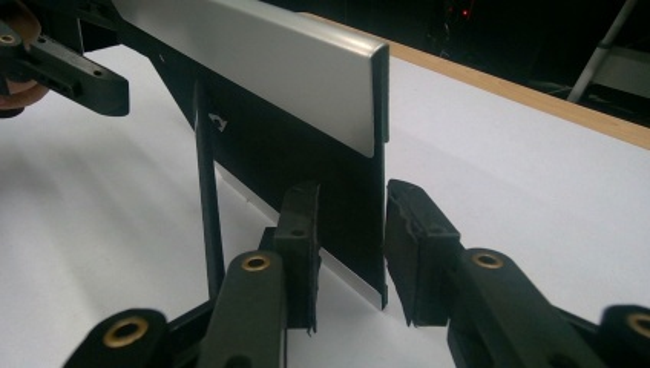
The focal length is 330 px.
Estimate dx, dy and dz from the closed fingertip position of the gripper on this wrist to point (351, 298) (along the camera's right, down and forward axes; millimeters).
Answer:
(7, 56, 77)

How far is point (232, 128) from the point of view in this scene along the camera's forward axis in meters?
0.175

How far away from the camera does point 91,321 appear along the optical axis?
0.570 ft

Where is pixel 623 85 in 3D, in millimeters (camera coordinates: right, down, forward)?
(1237, -412, 1365)

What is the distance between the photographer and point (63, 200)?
0.235 meters

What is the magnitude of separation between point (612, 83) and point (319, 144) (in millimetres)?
1791

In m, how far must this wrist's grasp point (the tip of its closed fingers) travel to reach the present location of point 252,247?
0.116

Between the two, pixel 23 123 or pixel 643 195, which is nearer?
pixel 643 195

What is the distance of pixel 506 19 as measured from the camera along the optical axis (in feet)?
4.571

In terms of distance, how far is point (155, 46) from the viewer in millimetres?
182

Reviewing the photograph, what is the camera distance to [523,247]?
22.0 centimetres

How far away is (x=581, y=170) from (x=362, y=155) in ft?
0.941

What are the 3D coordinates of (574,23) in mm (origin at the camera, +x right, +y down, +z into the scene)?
(972, -626, 1281)

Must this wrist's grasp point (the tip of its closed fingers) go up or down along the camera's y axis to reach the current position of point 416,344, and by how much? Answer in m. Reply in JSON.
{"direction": "down", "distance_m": 0.074}

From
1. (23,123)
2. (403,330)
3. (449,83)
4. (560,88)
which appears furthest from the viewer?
(560,88)

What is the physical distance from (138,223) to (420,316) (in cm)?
20.6

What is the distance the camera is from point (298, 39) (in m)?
0.083

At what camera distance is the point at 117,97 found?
15.5 centimetres

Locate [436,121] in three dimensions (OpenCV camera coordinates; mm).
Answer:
(111, -62, 328)

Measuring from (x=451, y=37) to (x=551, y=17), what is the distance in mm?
401

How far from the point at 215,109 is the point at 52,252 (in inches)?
5.50

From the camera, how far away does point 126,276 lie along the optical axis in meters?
0.193

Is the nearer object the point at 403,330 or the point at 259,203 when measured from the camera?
the point at 403,330

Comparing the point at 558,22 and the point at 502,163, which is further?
the point at 558,22

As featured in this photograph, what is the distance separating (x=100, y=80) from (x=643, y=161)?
41.7 cm

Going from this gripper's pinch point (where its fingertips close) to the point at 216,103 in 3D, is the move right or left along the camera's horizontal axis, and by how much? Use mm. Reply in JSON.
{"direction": "left", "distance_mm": 63}

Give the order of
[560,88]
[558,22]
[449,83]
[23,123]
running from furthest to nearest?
[560,88] → [558,22] → [449,83] → [23,123]
